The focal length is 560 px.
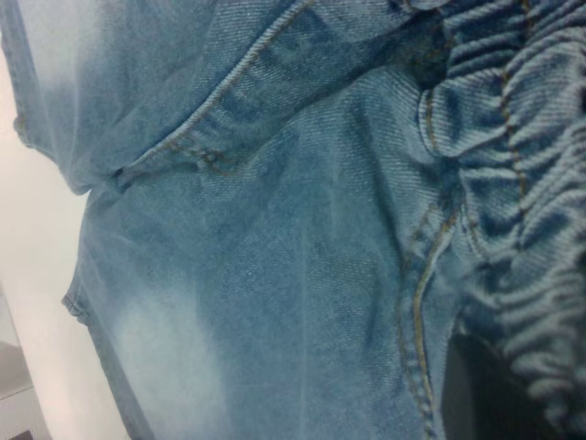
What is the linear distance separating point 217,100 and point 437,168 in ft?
0.29

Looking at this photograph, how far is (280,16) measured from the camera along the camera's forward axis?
0.17 metres

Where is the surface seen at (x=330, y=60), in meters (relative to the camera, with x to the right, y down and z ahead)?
(0.013, -0.051, 0.171)

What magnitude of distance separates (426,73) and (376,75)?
0.044 feet

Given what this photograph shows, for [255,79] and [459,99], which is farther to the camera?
[255,79]

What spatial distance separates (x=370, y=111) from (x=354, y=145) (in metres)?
0.01

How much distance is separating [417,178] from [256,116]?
7.1 centimetres

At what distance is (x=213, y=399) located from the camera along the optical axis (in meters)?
0.31

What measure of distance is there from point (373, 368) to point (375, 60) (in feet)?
0.34

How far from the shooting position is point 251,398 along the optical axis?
278mm

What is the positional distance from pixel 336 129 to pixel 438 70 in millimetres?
35

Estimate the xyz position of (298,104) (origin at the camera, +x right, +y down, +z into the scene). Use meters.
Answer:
(0.004, -0.041, 0.190)

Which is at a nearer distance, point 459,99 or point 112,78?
point 459,99

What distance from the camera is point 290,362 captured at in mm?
243

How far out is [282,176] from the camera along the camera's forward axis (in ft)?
0.67

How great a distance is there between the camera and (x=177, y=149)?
0.793ft

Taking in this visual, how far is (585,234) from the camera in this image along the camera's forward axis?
0.12 meters

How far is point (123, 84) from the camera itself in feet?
0.95

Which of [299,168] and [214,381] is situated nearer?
[299,168]

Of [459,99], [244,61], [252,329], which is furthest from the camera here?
[252,329]

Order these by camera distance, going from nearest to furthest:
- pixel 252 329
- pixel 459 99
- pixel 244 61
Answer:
1. pixel 459 99
2. pixel 244 61
3. pixel 252 329

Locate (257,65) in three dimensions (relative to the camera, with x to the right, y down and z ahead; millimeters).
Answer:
(-10, -53, 186)

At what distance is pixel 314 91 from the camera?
7.20 inches
